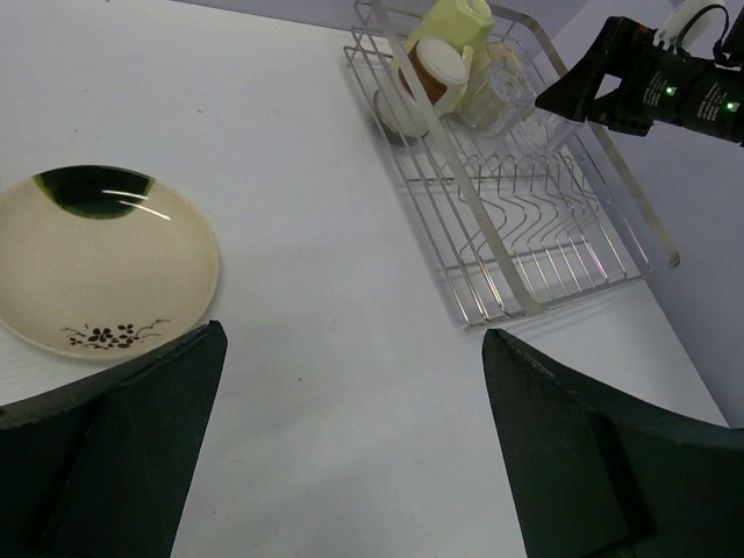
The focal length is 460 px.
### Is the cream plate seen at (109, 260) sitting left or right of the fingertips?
I'm going with left.

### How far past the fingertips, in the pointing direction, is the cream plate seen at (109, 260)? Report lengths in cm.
About 14.0 cm.

